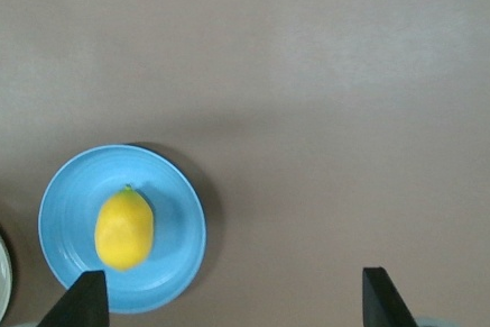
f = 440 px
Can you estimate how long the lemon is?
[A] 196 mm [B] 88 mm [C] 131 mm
B

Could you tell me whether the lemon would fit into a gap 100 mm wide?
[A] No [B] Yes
B

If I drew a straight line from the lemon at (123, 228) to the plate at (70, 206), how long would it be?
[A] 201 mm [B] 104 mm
B

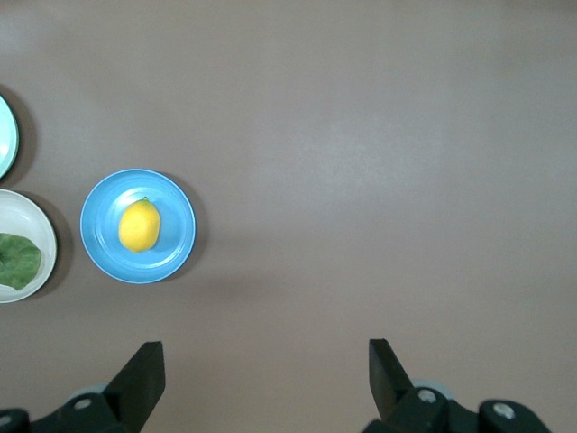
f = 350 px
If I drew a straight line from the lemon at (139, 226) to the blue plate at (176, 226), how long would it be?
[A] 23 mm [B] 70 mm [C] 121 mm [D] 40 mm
B

